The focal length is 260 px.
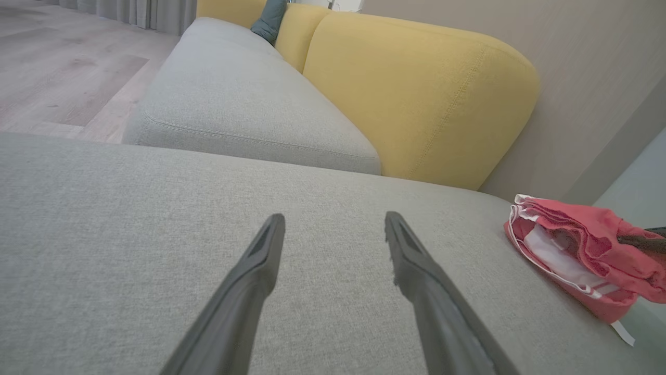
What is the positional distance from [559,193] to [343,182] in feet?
1.993

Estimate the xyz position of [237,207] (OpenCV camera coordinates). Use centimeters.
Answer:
(-9.2, 0.8, 24.5)

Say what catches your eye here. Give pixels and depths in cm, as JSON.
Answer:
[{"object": "garment", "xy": [583, 260], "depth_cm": 27.3}]

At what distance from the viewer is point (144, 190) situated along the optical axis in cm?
22.5

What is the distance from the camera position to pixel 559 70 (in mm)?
627

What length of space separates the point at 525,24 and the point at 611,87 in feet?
1.028

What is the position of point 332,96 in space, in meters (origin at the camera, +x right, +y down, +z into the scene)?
(0.000, -0.427, 1.053)

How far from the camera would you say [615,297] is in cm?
26.1

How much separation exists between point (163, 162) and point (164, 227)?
0.120m

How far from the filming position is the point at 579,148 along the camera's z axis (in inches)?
23.07

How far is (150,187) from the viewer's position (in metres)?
0.233

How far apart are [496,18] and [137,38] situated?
107.16 inches

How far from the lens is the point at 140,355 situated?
0.416 ft

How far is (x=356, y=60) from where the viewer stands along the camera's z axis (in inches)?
35.89

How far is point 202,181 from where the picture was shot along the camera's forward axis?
26.6 centimetres

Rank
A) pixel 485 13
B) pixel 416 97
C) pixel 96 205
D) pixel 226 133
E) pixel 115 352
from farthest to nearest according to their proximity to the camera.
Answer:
1. pixel 485 13
2. pixel 416 97
3. pixel 226 133
4. pixel 96 205
5. pixel 115 352

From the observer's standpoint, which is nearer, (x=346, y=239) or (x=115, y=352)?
(x=115, y=352)

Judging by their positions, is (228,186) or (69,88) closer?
(228,186)
